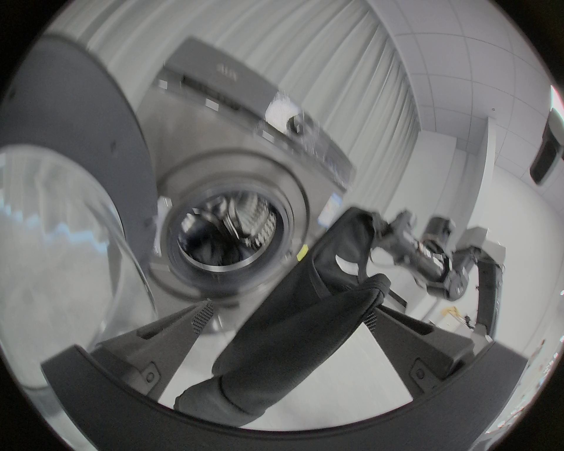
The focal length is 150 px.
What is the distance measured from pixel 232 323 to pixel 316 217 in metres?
0.517

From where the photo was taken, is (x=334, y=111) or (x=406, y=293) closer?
(x=334, y=111)

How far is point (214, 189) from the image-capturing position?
0.952 feet

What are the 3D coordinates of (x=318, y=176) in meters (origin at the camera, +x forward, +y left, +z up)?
(0.404, -0.102, 0.136)

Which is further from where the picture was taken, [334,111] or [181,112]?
[334,111]

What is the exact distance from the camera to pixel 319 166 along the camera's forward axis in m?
0.387

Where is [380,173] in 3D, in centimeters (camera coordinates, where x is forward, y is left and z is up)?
(163.0, -122.3, 63.2)

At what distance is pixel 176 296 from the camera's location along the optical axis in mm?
343

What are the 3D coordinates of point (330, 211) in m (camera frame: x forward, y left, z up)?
(0.506, -0.165, 0.045)

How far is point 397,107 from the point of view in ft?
4.214

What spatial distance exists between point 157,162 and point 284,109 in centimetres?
26.9

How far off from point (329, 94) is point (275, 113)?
0.976m

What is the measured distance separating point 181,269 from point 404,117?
2735 mm

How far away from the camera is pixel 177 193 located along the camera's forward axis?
0.258 meters

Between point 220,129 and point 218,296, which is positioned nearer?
point 220,129

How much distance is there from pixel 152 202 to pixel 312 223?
422 millimetres

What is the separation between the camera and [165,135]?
7.75 inches

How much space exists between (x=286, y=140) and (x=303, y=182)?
119 millimetres

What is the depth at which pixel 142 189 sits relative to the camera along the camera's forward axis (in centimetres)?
15.9

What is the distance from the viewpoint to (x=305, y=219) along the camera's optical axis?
465 mm

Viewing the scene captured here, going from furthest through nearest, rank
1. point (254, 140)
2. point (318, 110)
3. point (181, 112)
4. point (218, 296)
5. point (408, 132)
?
point (408, 132) → point (318, 110) → point (218, 296) → point (254, 140) → point (181, 112)

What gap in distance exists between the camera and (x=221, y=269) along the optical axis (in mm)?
476

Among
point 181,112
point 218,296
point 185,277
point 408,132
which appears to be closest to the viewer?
point 181,112
